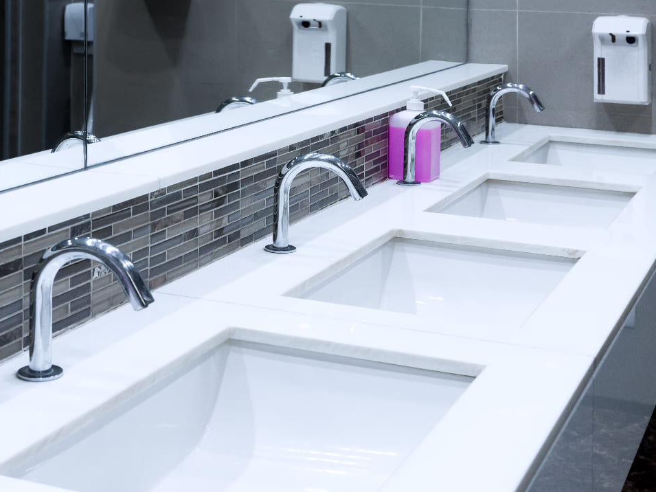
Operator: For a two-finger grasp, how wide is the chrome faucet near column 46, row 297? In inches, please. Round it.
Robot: 6 inches
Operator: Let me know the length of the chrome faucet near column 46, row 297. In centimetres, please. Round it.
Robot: 20 centimetres
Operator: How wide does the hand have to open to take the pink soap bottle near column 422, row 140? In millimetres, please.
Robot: 102 millimetres
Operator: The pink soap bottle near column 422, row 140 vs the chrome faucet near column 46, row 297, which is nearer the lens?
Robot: The chrome faucet
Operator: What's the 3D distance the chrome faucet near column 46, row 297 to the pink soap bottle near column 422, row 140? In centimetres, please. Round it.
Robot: 117 centimetres
